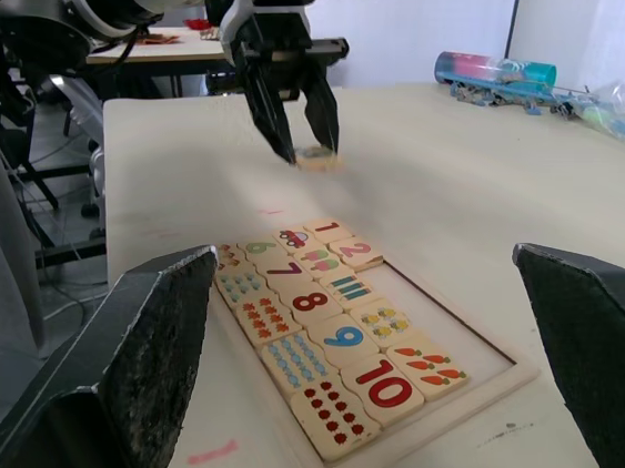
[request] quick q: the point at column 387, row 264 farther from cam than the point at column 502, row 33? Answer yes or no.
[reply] No
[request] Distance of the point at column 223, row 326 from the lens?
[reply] Maybe 24.7 centimeters.
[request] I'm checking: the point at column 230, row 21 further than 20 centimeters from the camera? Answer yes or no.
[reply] Yes
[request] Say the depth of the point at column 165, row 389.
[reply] I'd say 7.2 centimeters.
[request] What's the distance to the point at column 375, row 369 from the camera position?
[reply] About 21.2 centimeters.
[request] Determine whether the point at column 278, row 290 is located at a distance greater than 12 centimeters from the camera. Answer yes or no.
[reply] Yes
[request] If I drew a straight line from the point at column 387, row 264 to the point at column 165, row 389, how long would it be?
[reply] They're about 24.1 centimeters apart.
